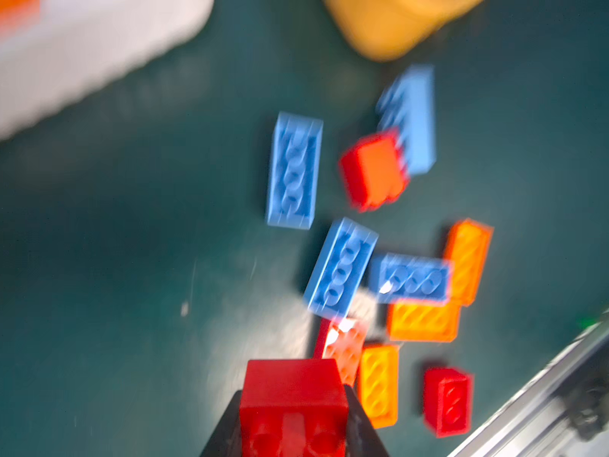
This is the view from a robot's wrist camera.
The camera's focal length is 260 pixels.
[request] Which of the surface at (469, 427) and the surface at (9, 440) is the camera farther from?
[reply] the surface at (469, 427)
[request] Identify whichever of the surface at (335, 171) and the surface at (188, 313) lies farther from the camera.
[reply] the surface at (335, 171)
[request] What's the distance from my viewpoint to the surface at (563, 102)?
[reply] 27.9 centimeters
[request] Could you tell me how far apart the surface at (335, 171) and the surface at (563, 102) really are?
[reply] 25.5 centimeters
[request] the depth at the surface at (100, 438)?
[reply] 17.0 centimeters
[request] I want to know how far the surface at (588, 438) is from the camera.
[reply] 29.2 centimeters
